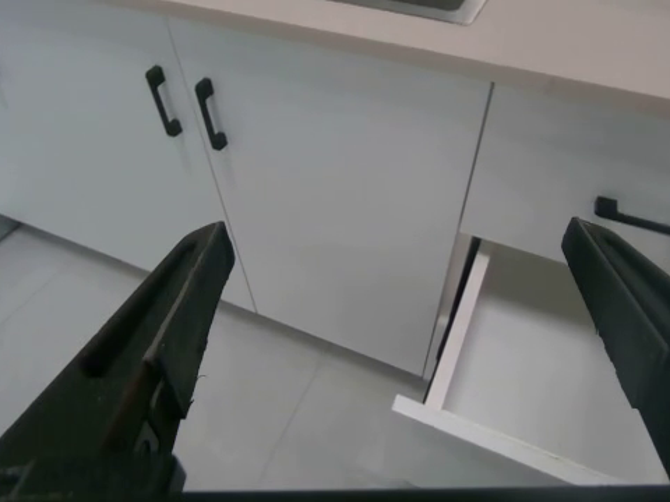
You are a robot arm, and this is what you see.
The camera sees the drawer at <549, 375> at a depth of 0.616 m.
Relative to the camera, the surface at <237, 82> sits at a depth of 0.543 m.
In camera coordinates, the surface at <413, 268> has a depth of 0.653 m.
